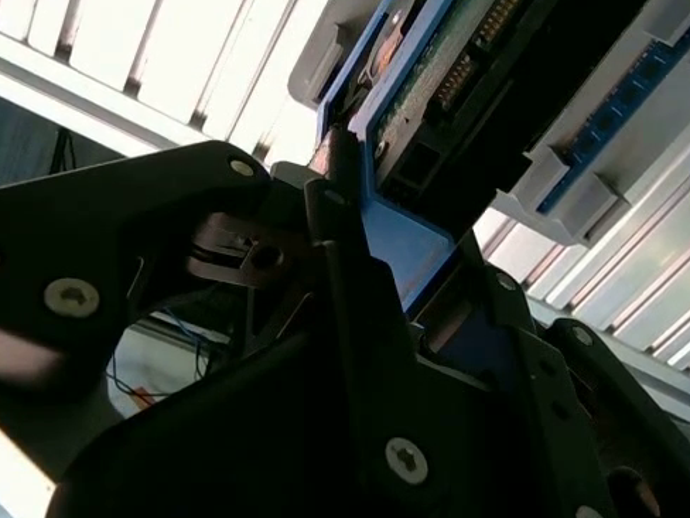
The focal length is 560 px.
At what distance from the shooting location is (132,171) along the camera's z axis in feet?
0.306

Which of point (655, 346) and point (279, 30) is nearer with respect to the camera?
point (279, 30)

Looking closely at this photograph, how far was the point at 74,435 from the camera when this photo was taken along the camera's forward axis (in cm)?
6.5

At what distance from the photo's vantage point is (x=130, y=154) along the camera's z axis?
33.3 cm

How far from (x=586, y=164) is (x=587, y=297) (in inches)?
4.89

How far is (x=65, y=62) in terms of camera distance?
30.5cm

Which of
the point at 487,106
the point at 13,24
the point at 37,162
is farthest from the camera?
the point at 37,162

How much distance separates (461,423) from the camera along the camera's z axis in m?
0.080

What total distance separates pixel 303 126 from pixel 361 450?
276 mm

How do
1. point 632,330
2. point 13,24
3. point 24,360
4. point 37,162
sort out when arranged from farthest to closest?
1. point 37,162
2. point 632,330
3. point 13,24
4. point 24,360

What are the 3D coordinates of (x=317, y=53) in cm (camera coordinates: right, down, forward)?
(-1.5, -11.0, 29.2)

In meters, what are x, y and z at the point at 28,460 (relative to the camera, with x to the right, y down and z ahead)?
(-0.034, 0.022, 0.061)

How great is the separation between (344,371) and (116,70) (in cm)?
29.0

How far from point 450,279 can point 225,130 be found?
0.745 ft

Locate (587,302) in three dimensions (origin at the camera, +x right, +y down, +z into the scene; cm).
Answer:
(16.8, 3.0, 38.6)

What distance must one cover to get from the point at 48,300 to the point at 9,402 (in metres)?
0.012

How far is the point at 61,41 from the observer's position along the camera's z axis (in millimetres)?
298

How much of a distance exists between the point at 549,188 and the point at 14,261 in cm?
28.8

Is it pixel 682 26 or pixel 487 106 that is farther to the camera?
pixel 682 26

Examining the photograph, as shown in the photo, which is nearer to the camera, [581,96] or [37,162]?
[581,96]

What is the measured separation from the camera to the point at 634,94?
0.282 m

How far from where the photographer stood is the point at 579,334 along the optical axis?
0.388 feet

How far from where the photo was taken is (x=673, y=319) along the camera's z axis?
15.54 inches
